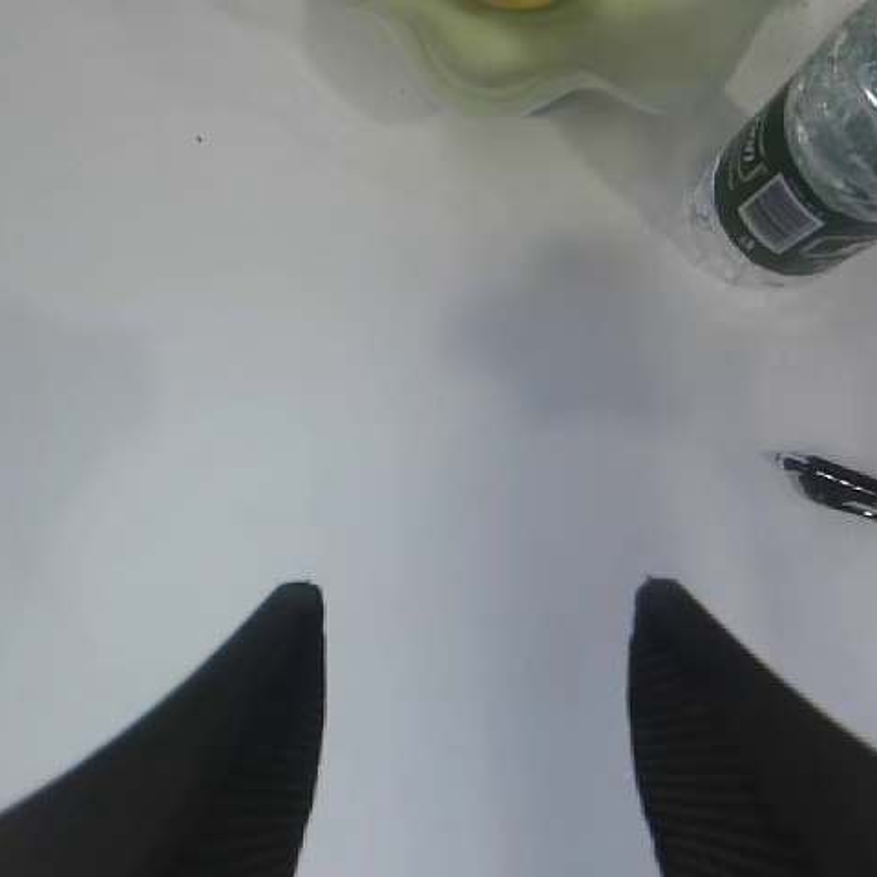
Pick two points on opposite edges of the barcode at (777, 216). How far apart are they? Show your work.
True span ≈ 2.1 cm
Edge pixels: (757, 193), (799, 241)
Span in pixels = √((799 − 757)² + (241 − 193)²) = 64 px
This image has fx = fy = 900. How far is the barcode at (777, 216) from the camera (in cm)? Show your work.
Depth = focal length × true span ÷ span in pixels = 900 × 2.1 ÷ 64 = 29.5 cm
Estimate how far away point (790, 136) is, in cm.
27.2
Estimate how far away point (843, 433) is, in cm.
34.7
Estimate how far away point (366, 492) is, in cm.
32.2
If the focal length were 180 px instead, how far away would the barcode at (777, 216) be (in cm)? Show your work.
Depth = focal length × true span ÷ span in pixels = 180 × 2.1 ÷ 64 = 5.9 cm
